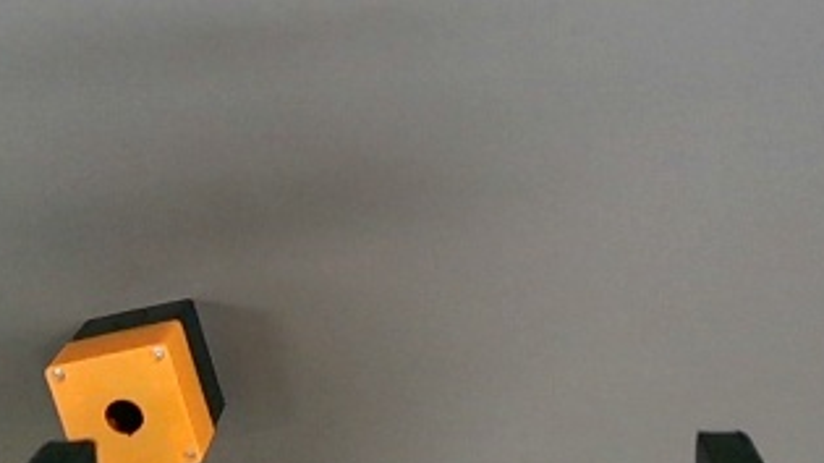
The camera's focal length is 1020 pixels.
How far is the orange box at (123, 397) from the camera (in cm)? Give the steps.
Real size: about 9.1 cm
Edges: (58, 413), (216, 376)
Size in the image = sqrt((216 - 58)^2 + (413 - 376)^2) = 162 px
Distance = focal length * real size / size in the image = 1020 * 9.1 / 162 = 57.3 cm
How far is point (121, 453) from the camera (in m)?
0.581
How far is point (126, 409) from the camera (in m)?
0.586
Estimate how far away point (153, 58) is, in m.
0.597
